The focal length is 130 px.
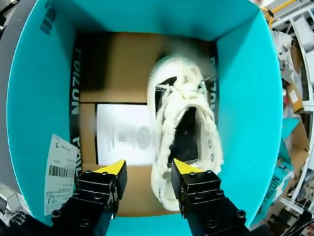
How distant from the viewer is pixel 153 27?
7.80 inches

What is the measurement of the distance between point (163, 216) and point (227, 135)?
223 millimetres

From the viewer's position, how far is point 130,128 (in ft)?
0.753

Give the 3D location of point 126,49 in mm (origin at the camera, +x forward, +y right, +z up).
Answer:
(215, -55, 124)

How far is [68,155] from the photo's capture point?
0.165 meters

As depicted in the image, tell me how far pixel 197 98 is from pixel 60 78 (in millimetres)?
187

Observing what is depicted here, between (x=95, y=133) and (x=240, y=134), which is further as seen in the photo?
(x=95, y=133)

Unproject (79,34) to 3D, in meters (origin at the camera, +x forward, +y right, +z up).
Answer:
(0.172, -0.137, 0.147)

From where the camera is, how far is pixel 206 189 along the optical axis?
7.7 centimetres

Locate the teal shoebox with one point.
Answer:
(30, 90)

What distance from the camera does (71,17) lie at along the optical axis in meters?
0.130

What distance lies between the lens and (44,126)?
0.371 feet

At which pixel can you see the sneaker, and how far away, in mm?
(186, 127), 175 mm

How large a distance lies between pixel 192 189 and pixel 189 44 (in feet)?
0.818

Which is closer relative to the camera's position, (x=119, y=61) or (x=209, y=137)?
(x=209, y=137)

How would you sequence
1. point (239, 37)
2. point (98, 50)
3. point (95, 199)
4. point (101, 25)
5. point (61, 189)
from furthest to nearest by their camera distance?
point (98, 50) > point (101, 25) > point (239, 37) > point (61, 189) > point (95, 199)

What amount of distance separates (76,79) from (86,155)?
5.46 inches

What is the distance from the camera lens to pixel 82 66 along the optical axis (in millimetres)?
204

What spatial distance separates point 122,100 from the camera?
0.223m
